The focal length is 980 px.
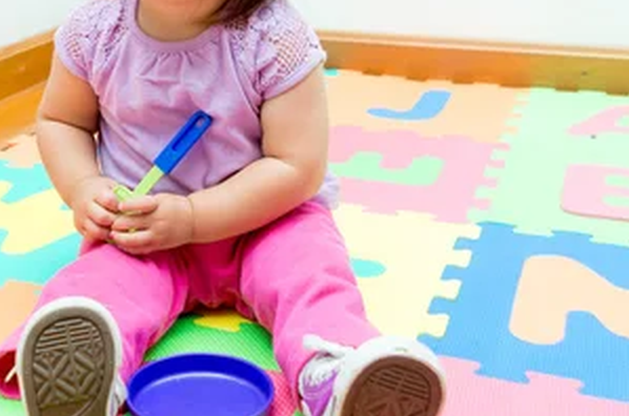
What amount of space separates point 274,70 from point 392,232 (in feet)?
0.96

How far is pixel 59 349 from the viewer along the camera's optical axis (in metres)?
0.64

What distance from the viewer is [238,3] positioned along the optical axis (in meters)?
0.86

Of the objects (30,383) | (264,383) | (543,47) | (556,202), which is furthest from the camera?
(543,47)

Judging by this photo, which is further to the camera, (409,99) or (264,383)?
(409,99)

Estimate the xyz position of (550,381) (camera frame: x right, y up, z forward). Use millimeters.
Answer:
(181, -134, 797)

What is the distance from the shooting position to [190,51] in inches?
33.2

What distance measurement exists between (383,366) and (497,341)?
274 mm

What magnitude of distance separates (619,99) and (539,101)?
13 cm

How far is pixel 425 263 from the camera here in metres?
1.00

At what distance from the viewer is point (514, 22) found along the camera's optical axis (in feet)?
5.44

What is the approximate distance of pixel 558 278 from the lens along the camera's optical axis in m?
0.98

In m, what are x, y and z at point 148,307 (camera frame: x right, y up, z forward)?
(-0.14, -0.08, 0.79)

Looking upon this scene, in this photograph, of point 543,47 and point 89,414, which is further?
point 543,47

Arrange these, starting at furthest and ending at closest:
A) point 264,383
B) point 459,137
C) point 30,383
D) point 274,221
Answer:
point 459,137, point 274,221, point 264,383, point 30,383

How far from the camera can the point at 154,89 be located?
33.4 inches

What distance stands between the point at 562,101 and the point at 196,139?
0.91 meters

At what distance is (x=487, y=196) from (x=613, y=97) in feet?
1.77

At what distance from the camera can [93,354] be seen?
646 millimetres

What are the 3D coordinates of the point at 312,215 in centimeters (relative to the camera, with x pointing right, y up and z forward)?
(0, -1, 89)

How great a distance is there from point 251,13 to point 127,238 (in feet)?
0.75

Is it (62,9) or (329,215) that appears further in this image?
(62,9)

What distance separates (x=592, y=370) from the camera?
817 mm
